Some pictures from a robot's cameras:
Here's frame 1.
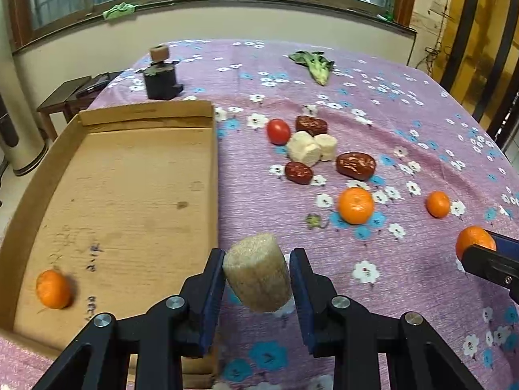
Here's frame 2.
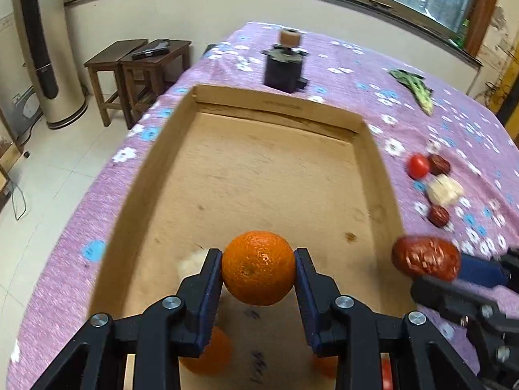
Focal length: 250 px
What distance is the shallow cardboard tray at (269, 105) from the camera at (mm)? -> About 264 millimeters.
